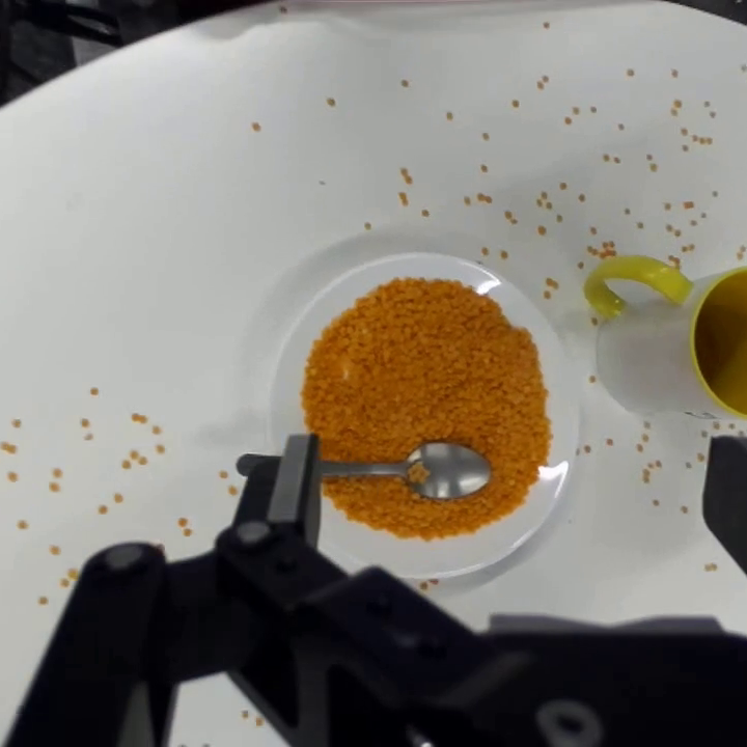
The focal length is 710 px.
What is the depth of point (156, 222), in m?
0.401
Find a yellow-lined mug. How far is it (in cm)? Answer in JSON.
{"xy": [675, 349], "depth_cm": 37.2}
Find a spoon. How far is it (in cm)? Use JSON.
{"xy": [447, 471], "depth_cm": 41.5}
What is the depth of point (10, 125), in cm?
38.9
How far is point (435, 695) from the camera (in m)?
0.076
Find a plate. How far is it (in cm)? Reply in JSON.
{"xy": [444, 558], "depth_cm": 41.2}
